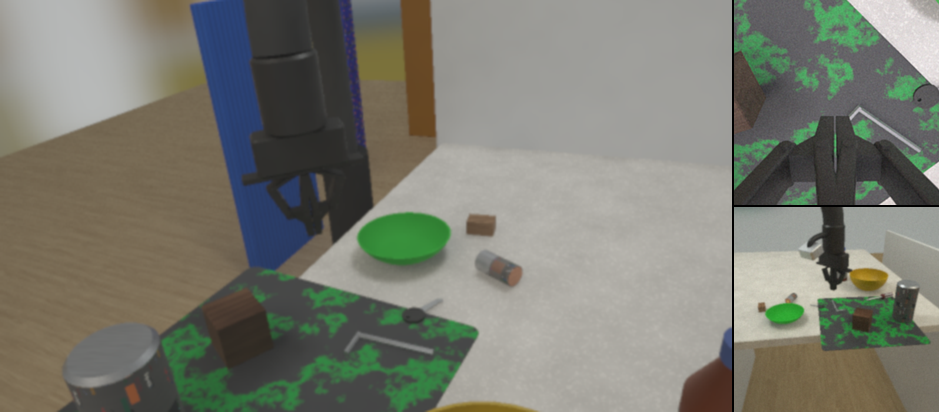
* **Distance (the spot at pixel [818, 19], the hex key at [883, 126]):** 12 cm
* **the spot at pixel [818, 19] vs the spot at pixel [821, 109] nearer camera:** the spot at pixel [818, 19]
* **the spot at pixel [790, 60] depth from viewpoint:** 23 cm
